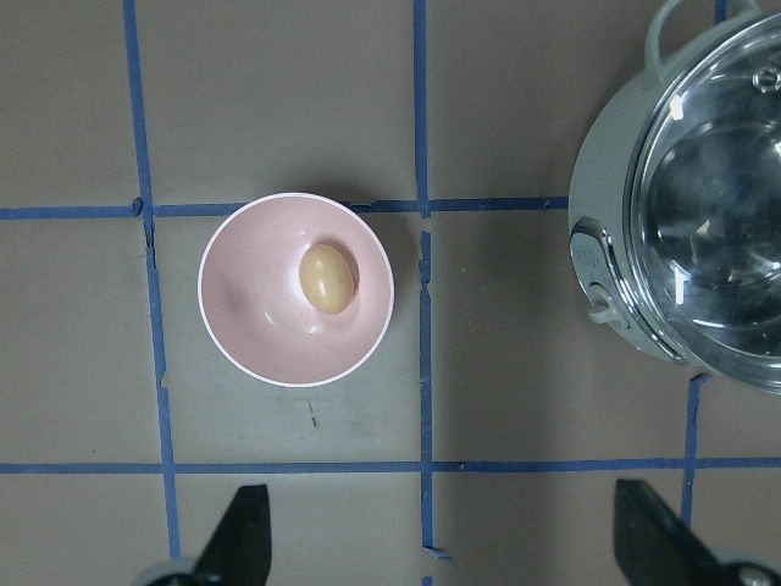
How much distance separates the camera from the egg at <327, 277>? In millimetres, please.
459 mm.
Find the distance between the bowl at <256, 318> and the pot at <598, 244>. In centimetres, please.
28.1 cm.
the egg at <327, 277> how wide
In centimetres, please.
5.3 cm.
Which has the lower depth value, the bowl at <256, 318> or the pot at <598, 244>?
The pot.
